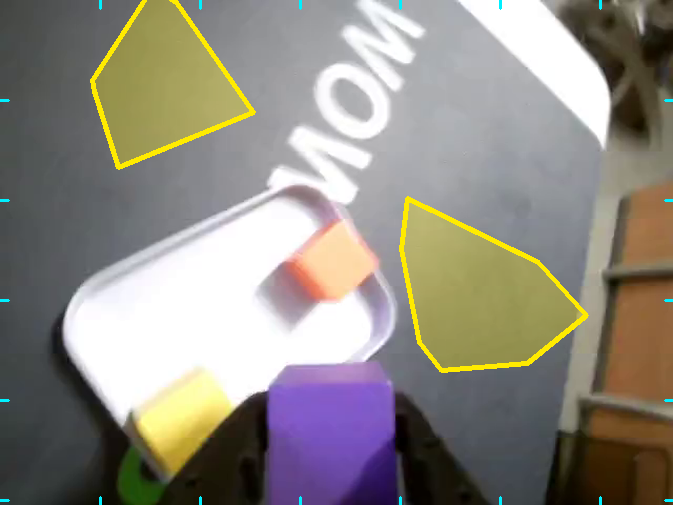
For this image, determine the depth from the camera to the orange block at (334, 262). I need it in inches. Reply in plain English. 5.5 inches from the camera.
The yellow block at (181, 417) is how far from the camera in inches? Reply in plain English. Close to 4.6 inches.
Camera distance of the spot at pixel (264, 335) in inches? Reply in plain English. About 5.7 inches from the camera.
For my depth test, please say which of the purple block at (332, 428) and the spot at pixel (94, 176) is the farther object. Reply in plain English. The spot at pixel (94, 176) is the more distant one.
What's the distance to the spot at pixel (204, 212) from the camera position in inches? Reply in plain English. Approximately 5.4 inches.
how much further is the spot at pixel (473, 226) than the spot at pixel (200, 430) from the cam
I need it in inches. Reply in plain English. My estimate is 3.3 inches.
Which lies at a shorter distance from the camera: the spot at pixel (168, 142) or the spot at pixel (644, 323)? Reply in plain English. The spot at pixel (168, 142) is the nearer one.
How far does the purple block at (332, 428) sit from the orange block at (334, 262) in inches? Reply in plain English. Around 2.6 inches.
